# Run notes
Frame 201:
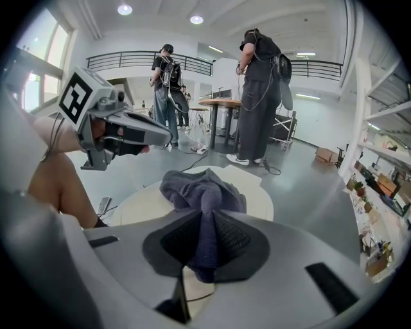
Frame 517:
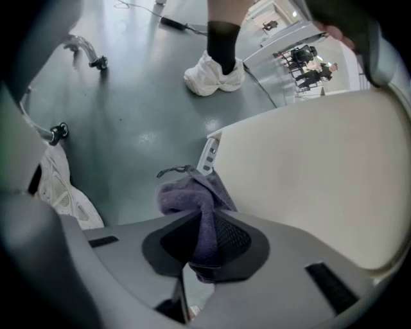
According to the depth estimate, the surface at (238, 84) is 0.30 metres from the camera.
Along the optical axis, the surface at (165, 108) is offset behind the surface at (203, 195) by 0.11 metres.
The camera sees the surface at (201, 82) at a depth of 0.23 metres.
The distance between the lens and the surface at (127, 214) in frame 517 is 0.18 metres.
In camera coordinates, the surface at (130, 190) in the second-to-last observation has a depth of 0.65 metres.
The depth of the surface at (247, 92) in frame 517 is 0.42 metres.
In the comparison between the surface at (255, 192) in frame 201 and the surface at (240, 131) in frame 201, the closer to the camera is the surface at (255, 192) in frame 201.
